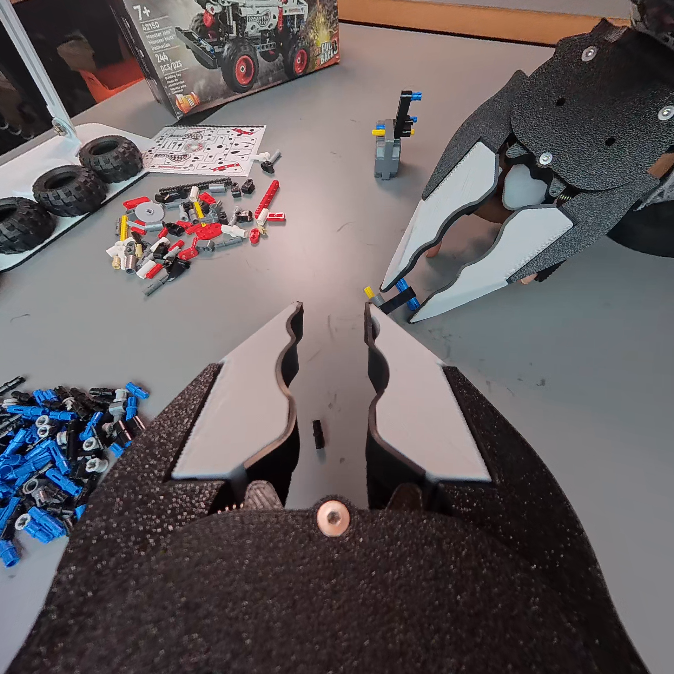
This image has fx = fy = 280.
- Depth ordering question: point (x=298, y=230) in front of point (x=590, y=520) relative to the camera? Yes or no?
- no
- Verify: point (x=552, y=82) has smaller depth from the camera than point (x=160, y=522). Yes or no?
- no
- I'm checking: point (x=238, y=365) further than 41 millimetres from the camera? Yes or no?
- yes
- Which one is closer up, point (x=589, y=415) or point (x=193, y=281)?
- Point (x=589, y=415) sits closer.
